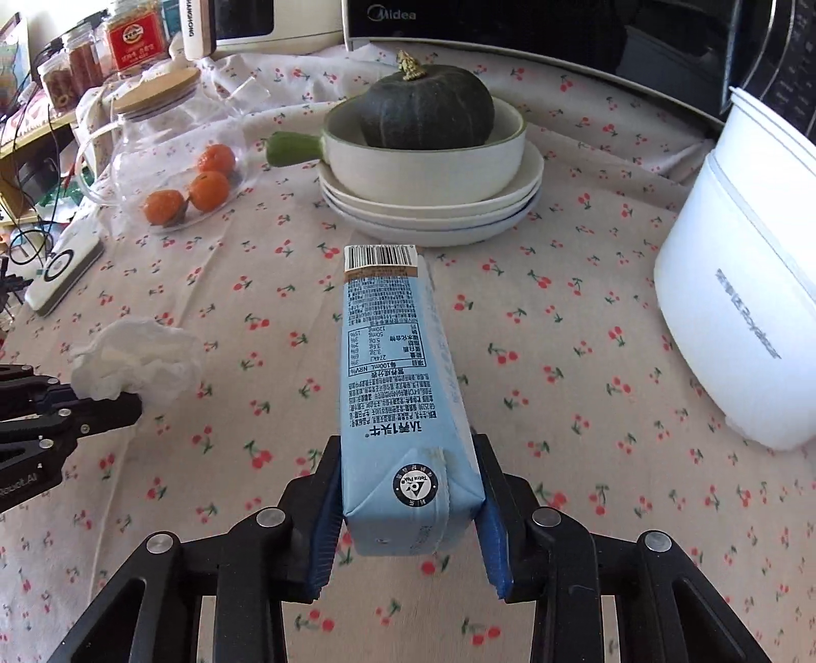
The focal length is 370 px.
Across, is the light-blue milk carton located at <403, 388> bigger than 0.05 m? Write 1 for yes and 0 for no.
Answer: 0
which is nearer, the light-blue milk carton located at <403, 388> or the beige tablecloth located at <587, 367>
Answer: the light-blue milk carton
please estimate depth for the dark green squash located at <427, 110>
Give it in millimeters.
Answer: 211 mm
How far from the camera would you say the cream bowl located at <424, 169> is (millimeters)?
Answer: 209 mm
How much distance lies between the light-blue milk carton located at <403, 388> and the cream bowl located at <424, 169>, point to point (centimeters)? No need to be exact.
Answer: 16 cm
